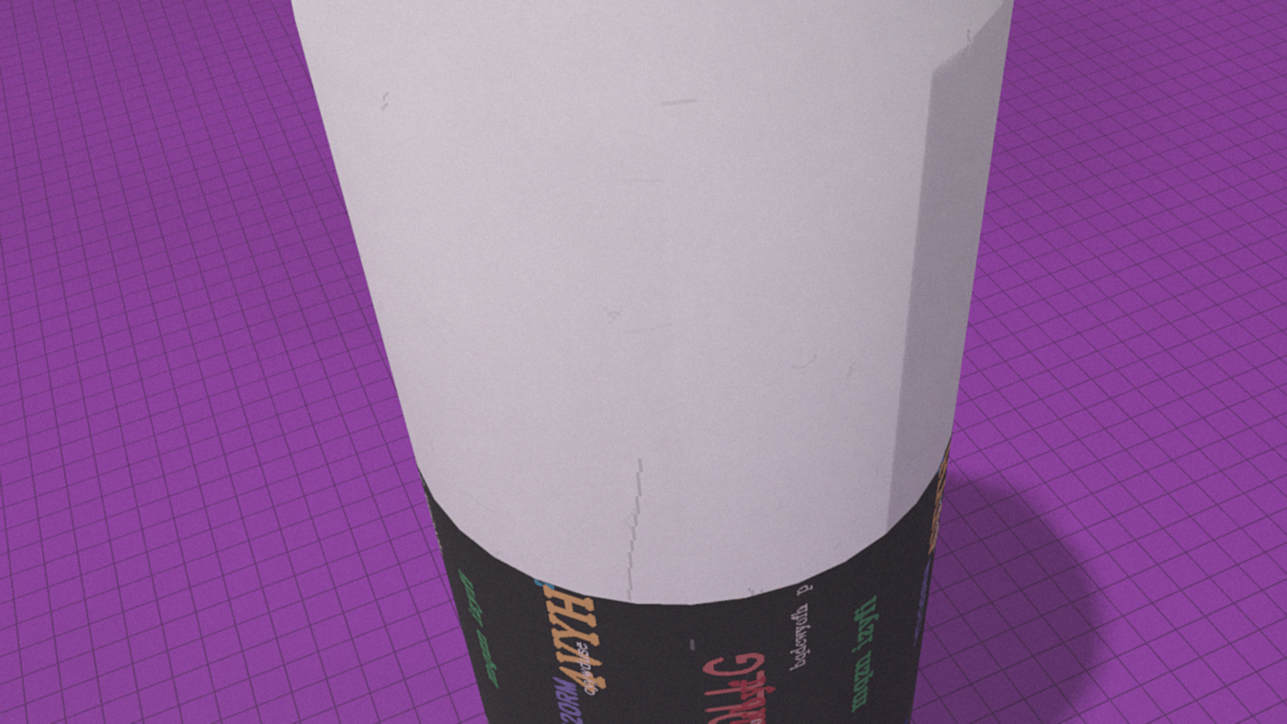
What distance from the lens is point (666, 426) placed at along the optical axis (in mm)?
160

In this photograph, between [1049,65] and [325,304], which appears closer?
[325,304]

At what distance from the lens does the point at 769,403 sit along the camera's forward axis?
15.9 cm

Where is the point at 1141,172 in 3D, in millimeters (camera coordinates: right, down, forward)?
(187, -71, 500)

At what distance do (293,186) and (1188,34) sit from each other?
1.244ft

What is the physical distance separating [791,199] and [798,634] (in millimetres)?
80

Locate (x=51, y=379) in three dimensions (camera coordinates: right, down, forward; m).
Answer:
(-0.203, 0.006, 0.456)

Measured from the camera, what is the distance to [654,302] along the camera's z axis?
0.146 meters

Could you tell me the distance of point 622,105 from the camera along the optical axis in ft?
0.428

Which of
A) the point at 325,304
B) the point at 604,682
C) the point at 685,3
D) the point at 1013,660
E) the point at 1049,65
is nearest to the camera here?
the point at 685,3

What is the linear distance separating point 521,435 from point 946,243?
0.058 meters

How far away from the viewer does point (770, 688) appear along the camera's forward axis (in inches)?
7.99

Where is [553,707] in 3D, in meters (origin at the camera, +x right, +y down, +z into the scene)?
(-0.015, 0.056, 0.215)

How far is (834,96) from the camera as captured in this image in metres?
0.133

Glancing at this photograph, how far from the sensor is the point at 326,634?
0.373 m

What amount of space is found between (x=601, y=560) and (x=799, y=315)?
5.0 cm

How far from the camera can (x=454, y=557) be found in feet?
0.684

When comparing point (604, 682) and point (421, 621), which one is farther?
point (421, 621)

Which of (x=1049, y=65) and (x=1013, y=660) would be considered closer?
(x=1013, y=660)

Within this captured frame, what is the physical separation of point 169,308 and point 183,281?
1.5cm

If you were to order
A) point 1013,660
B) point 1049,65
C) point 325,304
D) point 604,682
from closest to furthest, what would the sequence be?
point 604,682, point 1013,660, point 325,304, point 1049,65

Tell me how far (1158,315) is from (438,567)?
25.0cm

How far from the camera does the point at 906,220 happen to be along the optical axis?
0.494 feet
